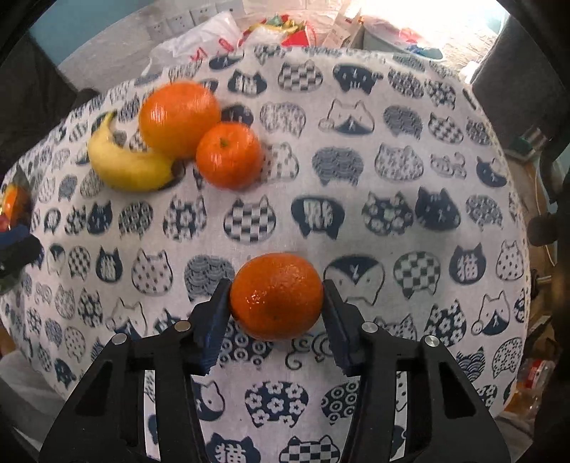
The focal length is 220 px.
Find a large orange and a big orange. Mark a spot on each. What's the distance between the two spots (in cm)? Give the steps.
Large orange: at (276, 293), depth ≈ 9.1 cm
Big orange: at (228, 153), depth ≈ 12.9 cm
Gap across the image ≈ 8.0 cm
Depth gap = 12.9 − 9.1 = 3.8 cm
Total distance = √(gap across the image² + depth gap²) = √(8.0² + 3.8²) = 8.9 cm
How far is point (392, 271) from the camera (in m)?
0.14
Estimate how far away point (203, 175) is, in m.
0.14
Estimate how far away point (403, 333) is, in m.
0.12
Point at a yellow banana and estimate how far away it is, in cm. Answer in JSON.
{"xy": [123, 169], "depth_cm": 15.0}
